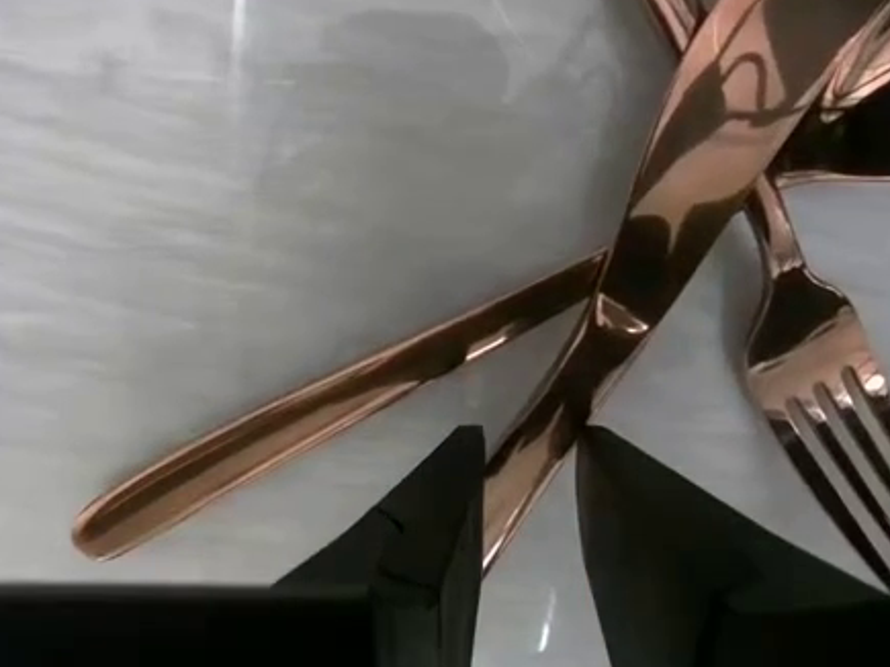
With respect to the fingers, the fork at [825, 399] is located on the right.
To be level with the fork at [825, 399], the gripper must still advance 1.7 cm.
